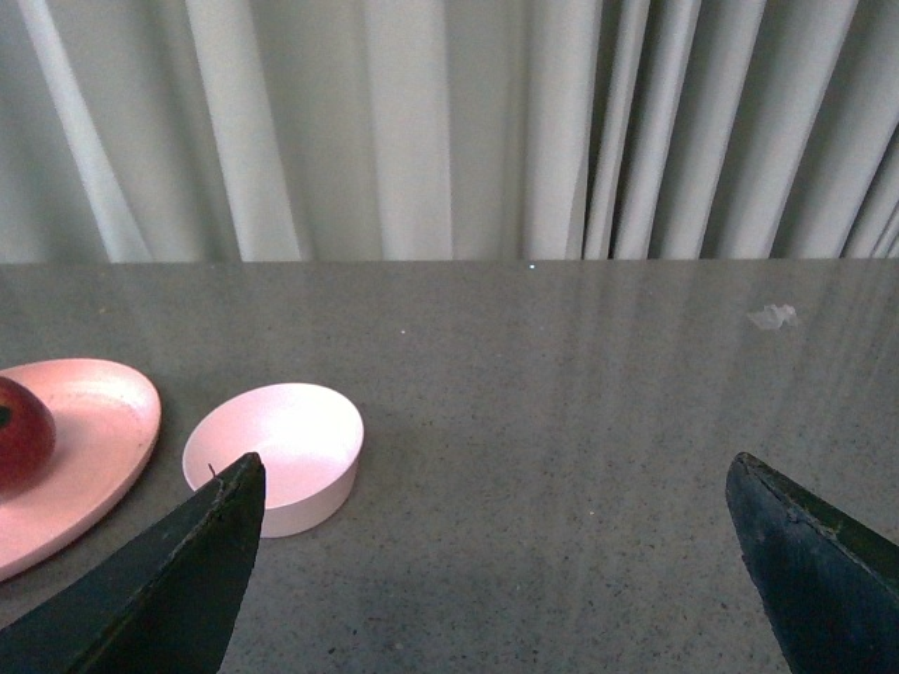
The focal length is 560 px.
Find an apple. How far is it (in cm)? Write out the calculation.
Pixel: (25, 420)
Edges: (28, 388), (28, 482)
Size in pixels = 482 - 388 = 94 px
Real size: about 6.7 cm
Depth = focal length * real size / size in pixels = 560 * 6.7 / 94 = 39.9 cm
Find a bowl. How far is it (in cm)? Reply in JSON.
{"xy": [304, 428], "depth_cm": 44.3}
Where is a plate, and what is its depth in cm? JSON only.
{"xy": [101, 400], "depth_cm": 47.7}
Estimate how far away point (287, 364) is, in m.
0.535
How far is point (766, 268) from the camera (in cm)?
71.2
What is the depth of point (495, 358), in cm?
54.0
